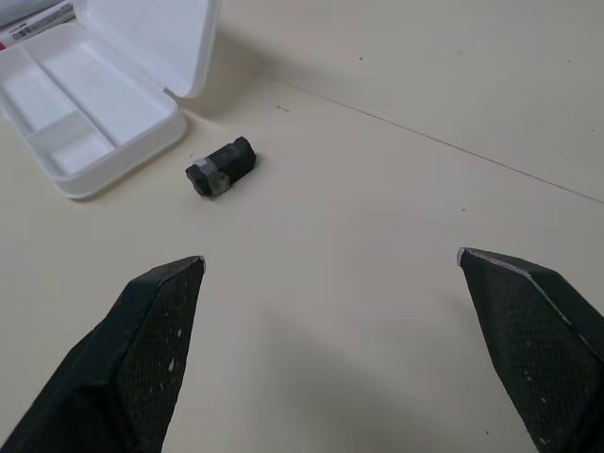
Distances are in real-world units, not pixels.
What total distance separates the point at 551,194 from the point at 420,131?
82 mm

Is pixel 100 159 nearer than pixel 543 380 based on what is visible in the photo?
No

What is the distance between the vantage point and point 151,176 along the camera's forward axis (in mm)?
233

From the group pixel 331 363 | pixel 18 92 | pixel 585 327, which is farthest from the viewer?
pixel 18 92

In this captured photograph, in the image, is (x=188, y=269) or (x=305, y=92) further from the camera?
(x=305, y=92)

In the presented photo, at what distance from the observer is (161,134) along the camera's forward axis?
9.35 inches

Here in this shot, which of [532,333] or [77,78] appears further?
[77,78]

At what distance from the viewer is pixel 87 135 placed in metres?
0.26

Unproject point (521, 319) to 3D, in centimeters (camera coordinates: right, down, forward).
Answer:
(4.5, 1.9, 7.4)

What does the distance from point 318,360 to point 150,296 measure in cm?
7.1

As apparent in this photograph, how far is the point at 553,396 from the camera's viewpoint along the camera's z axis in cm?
6.5

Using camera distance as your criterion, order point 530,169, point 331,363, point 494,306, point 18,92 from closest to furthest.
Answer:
point 494,306, point 331,363, point 530,169, point 18,92

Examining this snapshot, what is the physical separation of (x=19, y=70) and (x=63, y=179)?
6.11 inches

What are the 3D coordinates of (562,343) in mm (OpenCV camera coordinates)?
(46, 20, 63)

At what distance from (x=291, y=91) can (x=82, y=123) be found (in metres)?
0.15

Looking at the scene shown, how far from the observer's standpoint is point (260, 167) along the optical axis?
0.742ft

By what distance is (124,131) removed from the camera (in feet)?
0.83

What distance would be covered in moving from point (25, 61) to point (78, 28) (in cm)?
5.0

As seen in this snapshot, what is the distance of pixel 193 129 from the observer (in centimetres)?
25.5

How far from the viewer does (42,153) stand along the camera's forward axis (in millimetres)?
241

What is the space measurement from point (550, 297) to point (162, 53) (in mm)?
257

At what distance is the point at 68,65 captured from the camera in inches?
11.80

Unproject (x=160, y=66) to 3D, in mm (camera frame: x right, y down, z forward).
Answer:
(-92, -108, 249)
